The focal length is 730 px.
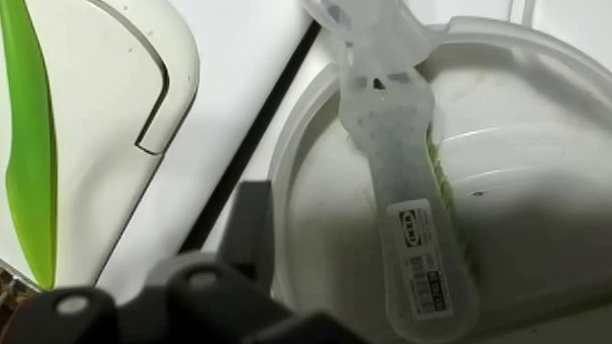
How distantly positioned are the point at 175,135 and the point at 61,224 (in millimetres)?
72

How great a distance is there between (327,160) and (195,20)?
89 mm

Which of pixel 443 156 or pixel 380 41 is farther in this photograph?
pixel 443 156

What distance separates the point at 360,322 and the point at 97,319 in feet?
0.933

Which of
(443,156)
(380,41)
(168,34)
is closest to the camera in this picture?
(380,41)

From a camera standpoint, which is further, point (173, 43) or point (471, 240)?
point (471, 240)

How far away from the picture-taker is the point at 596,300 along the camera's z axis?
0.370 m

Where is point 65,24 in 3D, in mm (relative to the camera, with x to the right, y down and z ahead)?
(-103, -64, 315)

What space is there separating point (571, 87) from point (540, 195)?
55 mm

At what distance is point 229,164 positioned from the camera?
359mm

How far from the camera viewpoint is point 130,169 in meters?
0.347

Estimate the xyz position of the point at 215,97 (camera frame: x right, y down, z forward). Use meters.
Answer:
(-0.042, -0.035, 0.338)

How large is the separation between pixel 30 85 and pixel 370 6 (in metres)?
0.172

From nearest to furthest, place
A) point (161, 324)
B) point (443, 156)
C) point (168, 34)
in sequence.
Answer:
point (161, 324) → point (168, 34) → point (443, 156)

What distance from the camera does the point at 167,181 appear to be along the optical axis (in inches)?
14.08

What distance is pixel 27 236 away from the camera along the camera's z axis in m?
0.362

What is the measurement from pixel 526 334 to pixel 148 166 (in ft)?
0.687

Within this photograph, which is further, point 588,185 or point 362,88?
point 588,185

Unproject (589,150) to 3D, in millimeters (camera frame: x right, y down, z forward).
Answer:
(134, -10, 341)

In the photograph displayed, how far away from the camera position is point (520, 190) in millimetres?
351

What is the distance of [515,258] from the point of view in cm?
36.3

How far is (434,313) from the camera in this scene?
0.307 m

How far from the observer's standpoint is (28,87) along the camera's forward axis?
32.2 cm
